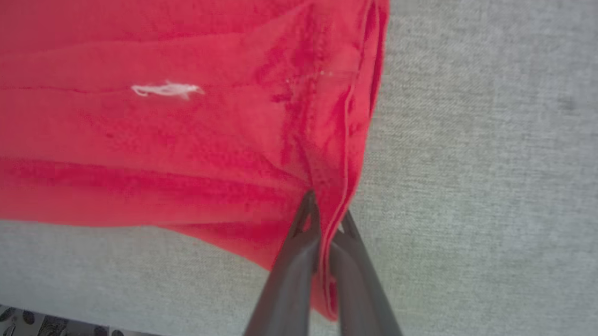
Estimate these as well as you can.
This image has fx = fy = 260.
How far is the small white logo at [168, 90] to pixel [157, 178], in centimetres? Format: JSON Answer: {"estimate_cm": 3.7}
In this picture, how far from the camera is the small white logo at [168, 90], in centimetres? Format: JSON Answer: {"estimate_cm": 10.0}
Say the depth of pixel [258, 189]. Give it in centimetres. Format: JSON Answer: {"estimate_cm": 10.4}
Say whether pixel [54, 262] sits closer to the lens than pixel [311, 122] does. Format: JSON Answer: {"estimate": false}
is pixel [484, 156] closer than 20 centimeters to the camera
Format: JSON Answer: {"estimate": true}
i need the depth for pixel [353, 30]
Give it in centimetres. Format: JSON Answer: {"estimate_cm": 8.3}
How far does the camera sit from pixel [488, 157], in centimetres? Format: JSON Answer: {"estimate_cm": 9.5}
